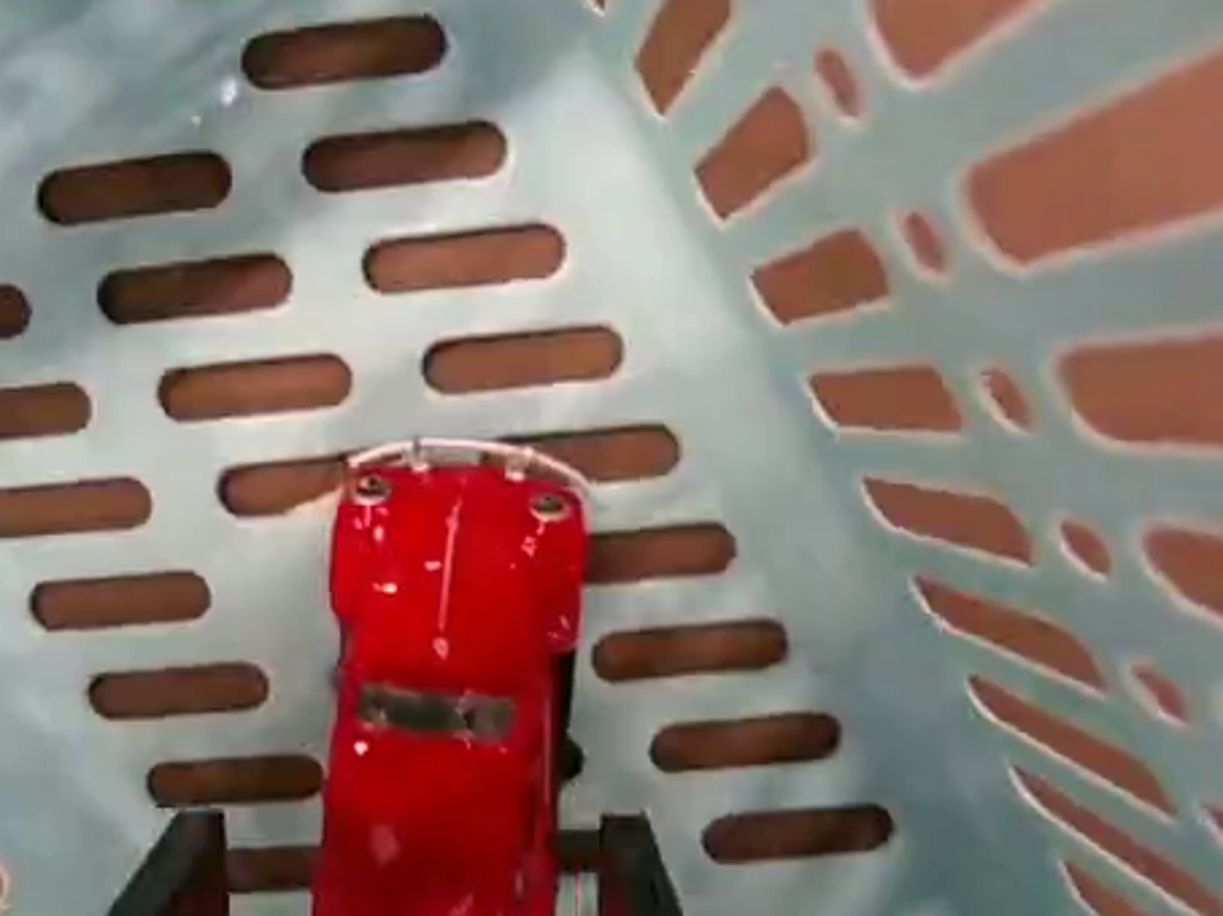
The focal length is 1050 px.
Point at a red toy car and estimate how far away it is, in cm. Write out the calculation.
Location: (444, 739)
Edges: (333, 725), (556, 745)
Apparent size = √((556 - 333)² + (745 - 725)²) = 224 px
Real size ≈ 3.7 cm
Depth = focal length · real size / apparent size = 1050 · 3.7 / 224 = 17.3 cm
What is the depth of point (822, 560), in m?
0.198
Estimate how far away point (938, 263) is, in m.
0.112
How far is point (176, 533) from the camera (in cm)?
20.7
